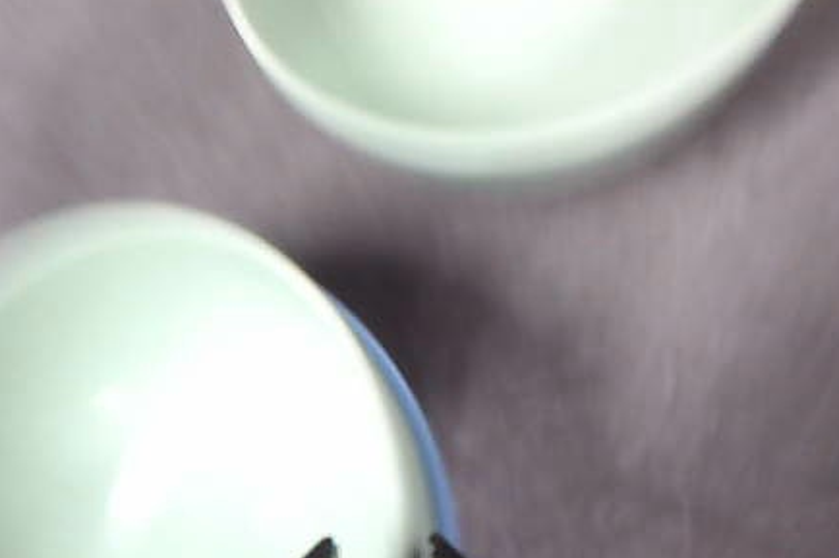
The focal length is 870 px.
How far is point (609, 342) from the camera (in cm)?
21.9
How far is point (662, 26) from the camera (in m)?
0.214
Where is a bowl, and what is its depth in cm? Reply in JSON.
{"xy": [464, 55], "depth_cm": 23.6}
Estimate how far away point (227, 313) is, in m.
0.188
